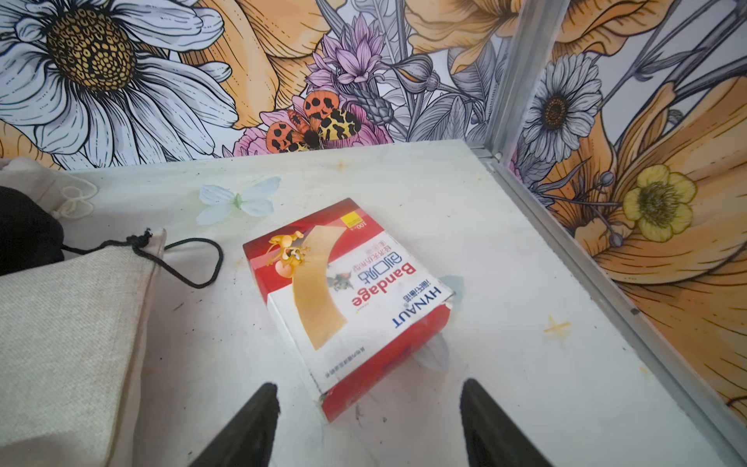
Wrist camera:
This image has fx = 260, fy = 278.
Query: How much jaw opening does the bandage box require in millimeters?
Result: Roughly 104mm.
